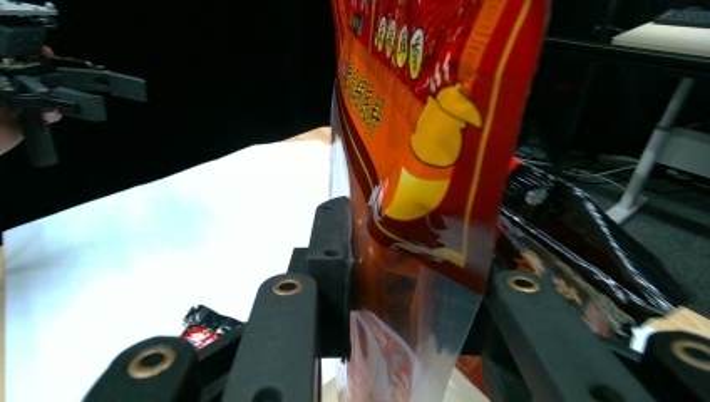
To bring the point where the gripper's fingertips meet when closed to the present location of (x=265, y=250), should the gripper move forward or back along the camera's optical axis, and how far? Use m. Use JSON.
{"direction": "forward", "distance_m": 0.356}

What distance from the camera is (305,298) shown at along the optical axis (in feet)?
0.222

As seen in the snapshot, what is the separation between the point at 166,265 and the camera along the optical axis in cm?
45.2

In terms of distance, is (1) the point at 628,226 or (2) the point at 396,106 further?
(1) the point at 628,226

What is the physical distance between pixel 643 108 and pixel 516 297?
2065 millimetres

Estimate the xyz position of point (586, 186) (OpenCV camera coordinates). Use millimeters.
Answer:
(1094, -66, 1702)

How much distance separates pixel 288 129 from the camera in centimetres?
151.2

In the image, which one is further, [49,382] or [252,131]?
[252,131]

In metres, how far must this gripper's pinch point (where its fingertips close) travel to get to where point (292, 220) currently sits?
0.416

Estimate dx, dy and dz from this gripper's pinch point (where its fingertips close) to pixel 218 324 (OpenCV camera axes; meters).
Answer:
(-0.147, 0.118, 0.255)

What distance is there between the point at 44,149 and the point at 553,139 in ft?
6.321

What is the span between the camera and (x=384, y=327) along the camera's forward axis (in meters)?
0.079

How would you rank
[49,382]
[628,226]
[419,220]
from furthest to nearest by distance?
[628,226], [49,382], [419,220]

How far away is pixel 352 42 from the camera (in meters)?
0.109

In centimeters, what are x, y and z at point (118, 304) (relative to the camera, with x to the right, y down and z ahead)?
(-26.4, 11.5, 40.4)

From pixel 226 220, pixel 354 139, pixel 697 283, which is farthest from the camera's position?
pixel 697 283

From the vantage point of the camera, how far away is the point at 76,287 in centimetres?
42.6

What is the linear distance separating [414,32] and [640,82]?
2.023 metres

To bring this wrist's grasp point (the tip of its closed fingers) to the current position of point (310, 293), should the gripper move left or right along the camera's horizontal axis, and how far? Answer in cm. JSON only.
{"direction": "left", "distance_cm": 1.7}

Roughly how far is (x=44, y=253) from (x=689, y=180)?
228.0cm

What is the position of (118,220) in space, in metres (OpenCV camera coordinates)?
(-0.345, 0.028, 0.528)

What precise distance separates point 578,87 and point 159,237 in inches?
63.21

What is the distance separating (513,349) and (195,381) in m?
0.053

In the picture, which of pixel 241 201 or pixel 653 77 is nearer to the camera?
pixel 241 201

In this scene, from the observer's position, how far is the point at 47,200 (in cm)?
106.3

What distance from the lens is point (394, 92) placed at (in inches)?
2.85

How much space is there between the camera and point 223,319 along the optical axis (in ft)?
1.223
